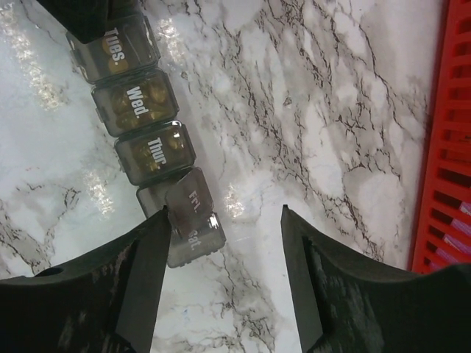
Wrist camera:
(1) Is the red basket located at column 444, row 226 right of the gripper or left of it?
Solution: That's right.
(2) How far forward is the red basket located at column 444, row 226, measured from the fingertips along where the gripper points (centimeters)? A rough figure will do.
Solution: Approximately 3cm.
